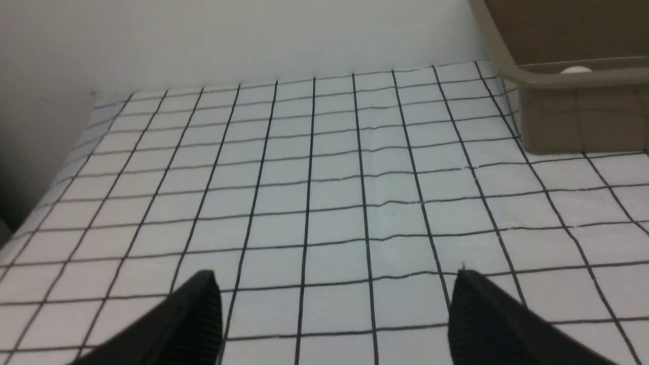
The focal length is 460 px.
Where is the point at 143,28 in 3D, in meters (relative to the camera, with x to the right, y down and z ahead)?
(-0.212, -0.185, 0.531)

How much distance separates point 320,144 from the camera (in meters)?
0.450

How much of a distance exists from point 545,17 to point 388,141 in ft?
0.739

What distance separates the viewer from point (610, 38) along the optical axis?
495 mm

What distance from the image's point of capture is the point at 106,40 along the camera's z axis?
1.778ft

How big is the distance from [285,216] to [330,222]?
39 millimetres

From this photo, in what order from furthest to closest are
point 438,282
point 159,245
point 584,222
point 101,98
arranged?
point 101,98 > point 159,245 > point 584,222 > point 438,282

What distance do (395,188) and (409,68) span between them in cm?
22.2

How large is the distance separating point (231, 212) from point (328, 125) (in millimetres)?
148

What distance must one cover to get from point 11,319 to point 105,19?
1.155 ft

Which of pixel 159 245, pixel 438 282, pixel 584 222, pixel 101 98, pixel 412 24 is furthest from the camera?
pixel 101 98

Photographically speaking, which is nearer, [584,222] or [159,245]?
[584,222]

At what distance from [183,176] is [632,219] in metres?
0.373

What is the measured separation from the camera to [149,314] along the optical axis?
0.091m

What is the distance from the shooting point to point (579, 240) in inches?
12.73

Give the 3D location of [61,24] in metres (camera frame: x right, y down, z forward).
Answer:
(-0.306, -0.189, 0.529)

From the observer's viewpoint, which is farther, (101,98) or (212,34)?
(101,98)

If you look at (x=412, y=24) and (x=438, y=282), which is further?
(x=412, y=24)

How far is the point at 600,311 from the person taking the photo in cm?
28.0

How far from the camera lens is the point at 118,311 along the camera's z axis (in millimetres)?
318

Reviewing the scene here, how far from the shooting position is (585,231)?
0.329 m

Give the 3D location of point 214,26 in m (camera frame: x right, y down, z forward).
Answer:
(-0.129, -0.186, 0.529)

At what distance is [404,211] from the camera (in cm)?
36.5
